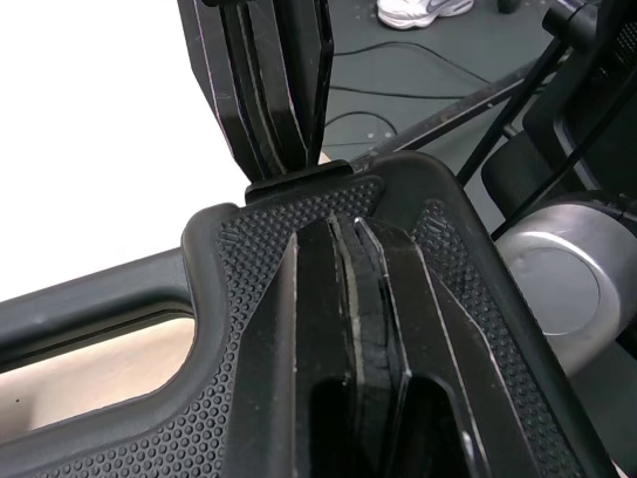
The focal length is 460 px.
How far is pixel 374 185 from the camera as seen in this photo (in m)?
0.106

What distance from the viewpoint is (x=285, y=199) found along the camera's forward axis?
0.104 meters

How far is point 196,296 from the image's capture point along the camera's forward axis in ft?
0.319

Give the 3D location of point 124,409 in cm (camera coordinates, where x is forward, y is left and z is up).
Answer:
(8.7, 3.7, -3.2)

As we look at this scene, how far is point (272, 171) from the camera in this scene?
114 millimetres

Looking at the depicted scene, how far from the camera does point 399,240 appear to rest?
0.078m

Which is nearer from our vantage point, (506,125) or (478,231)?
(478,231)

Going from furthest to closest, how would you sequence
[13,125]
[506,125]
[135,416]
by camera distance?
[506,125], [13,125], [135,416]

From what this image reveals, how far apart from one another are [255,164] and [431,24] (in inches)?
49.44

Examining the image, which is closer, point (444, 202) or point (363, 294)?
point (363, 294)

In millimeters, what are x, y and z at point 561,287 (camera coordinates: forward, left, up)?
(291, -156, -31)

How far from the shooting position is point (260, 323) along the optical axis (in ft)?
0.217

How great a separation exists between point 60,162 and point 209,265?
0.522 ft

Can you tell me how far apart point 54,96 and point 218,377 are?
0.220 m

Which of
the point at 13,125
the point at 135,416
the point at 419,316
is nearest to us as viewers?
the point at 419,316

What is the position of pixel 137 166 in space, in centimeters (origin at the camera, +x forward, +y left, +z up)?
(20.8, 8.1, 3.2)

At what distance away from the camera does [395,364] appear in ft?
0.184

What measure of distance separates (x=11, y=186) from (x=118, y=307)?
14.6 cm

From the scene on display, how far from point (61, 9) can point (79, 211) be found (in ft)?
0.536

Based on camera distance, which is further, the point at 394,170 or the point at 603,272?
the point at 603,272

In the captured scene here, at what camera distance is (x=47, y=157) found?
8.63 inches

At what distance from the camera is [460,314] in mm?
63

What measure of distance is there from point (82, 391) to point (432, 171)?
12.0 cm
